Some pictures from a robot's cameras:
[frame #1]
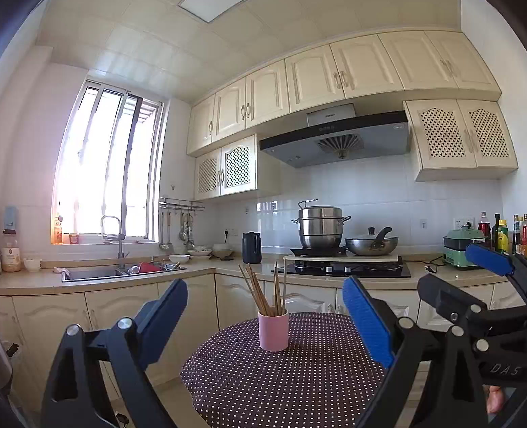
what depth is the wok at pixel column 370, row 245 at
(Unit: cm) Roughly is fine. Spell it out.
Ninety-two centimetres.
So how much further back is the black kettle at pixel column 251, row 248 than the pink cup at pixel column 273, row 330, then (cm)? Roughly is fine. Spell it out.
One hundred one centimetres.
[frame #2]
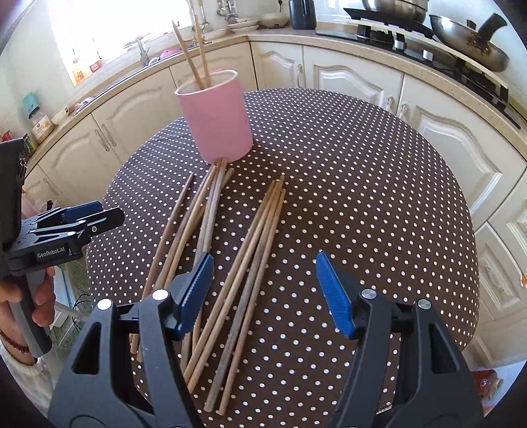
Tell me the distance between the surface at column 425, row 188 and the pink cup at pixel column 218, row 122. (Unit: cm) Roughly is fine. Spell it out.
Twenty-seven centimetres.
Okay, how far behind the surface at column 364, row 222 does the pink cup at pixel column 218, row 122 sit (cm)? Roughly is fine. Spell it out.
Three centimetres.
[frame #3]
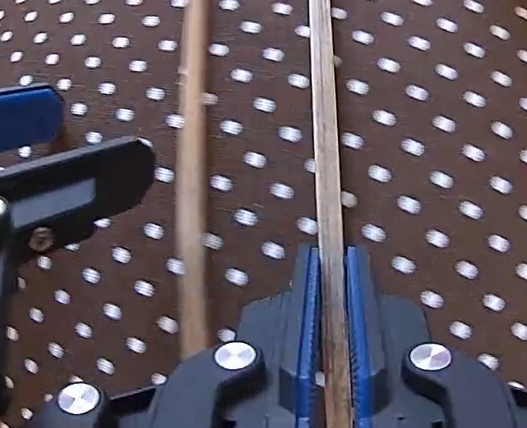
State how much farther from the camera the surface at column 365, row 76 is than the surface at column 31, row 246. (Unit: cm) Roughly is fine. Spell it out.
Three centimetres.
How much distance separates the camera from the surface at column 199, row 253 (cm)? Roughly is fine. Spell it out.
Twelve centimetres.
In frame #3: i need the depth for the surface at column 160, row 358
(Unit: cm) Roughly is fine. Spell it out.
Twelve centimetres.
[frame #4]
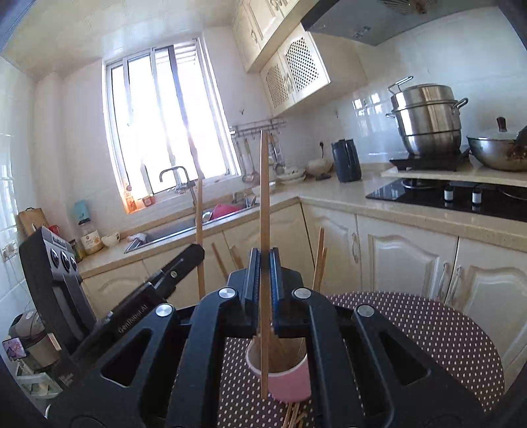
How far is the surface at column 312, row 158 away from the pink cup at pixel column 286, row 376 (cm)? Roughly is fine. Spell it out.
One hundred sixty-six centimetres.
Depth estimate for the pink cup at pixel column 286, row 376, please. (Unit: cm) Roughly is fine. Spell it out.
Sixteen centimetres.
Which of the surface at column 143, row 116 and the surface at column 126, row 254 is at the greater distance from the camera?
The surface at column 143, row 116.
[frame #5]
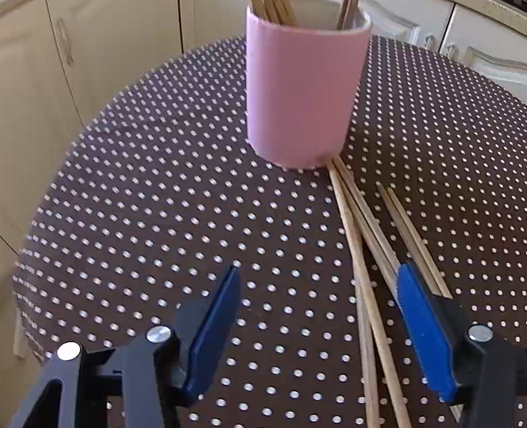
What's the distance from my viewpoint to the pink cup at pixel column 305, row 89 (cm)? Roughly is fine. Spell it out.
Eighteen centimetres.
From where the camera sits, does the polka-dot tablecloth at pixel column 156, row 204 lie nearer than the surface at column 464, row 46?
Yep.
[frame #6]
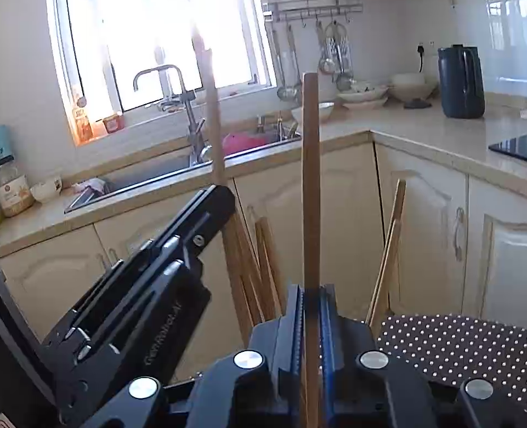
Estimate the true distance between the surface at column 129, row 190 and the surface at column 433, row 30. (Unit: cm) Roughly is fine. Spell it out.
One hundred thirty-seven centimetres.
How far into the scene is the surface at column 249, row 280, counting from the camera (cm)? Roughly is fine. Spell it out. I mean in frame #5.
Nineteen centimetres.
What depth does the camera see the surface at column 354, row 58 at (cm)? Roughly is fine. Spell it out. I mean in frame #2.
Forty-four centimetres.
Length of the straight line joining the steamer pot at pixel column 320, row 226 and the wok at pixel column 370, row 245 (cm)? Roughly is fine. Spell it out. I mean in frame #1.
Thirty-one centimetres.
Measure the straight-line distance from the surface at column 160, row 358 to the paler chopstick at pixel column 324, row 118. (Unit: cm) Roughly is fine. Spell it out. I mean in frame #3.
Seven centimetres.
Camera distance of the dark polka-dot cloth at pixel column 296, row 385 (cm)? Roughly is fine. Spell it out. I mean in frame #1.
Thirty-one centimetres.
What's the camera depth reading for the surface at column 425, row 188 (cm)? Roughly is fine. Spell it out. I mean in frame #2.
Twenty centimetres.
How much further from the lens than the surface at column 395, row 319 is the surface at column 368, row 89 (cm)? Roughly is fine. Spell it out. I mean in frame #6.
Ninety-one centimetres.
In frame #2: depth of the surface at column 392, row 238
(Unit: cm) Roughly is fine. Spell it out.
Seventeen centimetres.
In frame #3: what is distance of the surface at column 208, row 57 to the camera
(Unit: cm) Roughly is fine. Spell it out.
Thirteen centimetres.
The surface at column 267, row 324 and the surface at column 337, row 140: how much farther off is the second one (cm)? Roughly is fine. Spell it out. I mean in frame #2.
Twelve centimetres.
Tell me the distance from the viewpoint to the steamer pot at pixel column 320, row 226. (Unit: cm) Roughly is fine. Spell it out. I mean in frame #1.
One hundred thirteen centimetres.
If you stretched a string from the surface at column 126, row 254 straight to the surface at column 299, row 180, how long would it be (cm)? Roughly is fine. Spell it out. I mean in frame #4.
One hundred twenty centimetres.
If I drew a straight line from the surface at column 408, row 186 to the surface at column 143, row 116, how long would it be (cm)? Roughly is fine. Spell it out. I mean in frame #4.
One hundred seventy-four centimetres.
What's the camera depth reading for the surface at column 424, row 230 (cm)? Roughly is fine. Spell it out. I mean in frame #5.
Twenty centimetres.
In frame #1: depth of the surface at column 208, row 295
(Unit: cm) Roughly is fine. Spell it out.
One hundred twenty-four centimetres.
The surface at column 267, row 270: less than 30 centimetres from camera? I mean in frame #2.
Yep.
